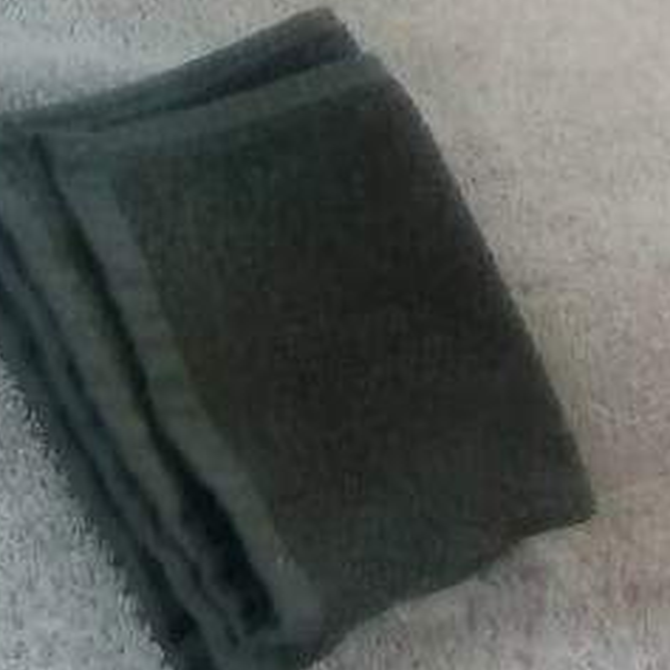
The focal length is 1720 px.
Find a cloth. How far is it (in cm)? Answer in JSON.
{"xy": [272, 340], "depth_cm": 42.0}
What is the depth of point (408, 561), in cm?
41.9
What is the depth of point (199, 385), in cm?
40.5
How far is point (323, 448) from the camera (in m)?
0.416
